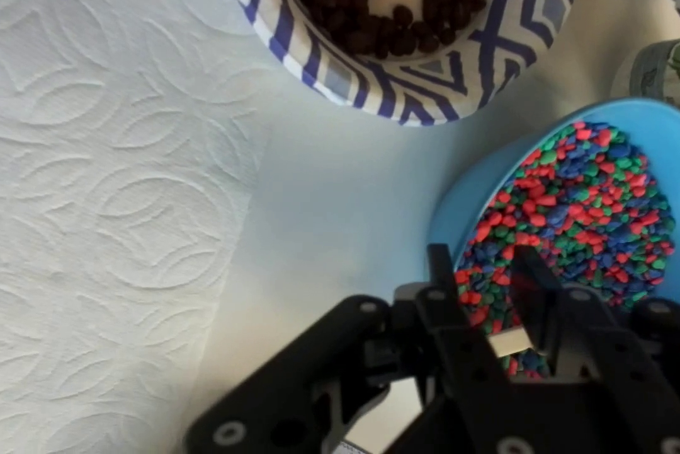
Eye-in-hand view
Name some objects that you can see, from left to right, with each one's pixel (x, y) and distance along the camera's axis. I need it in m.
- brown coffee bean: [337, 19], 0.178 m
- brown coffee bean: [357, 42], 0.185 m
- brown coffee bean: [370, 24], 0.189 m
- brown coffee bean: [388, 28], 0.194 m
- brown coffee bean: [421, 29], 0.203 m
- brown coffee bean: [428, 44], 0.204 m
- brown coffee bean: [447, 36], 0.207 m
- patterned paper bowl: [453, 82], 0.192 m
- colorful pebble: [587, 198], 0.220 m

